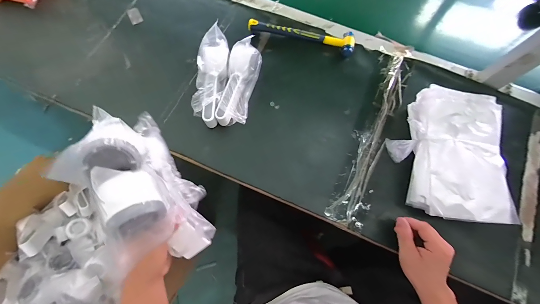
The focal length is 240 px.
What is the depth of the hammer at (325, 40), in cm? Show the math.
Edges: (248, 29), (355, 44)
Real span parallel to the image plane ≈ 25.2 cm
Span in the image = √((355 - 248)² + (44 - 29)²) = 108 px
Distance = focal length × real span / span in the image = 240 × 25.2 / 108 = 56.0 cm
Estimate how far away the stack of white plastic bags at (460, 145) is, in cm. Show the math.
Edges: (451, 89), (451, 220)
Real span parallel to the image plane ≈ 24.2 cm
Span in the image = 220 - 89 = 131 px
Distance = focal length × real span / span in the image = 240 × 24.2 / 131 = 44.3 cm
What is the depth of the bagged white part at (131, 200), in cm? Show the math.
Edges: (93, 105), (205, 248)
Real span parallel to the image plane ≈ 22.2 cm
Span in the image = √((205 - 93)² + (248 - 105)²) = 182 px
Distance = focal length × real span / span in the image = 240 × 22.2 / 182 = 29.3 cm
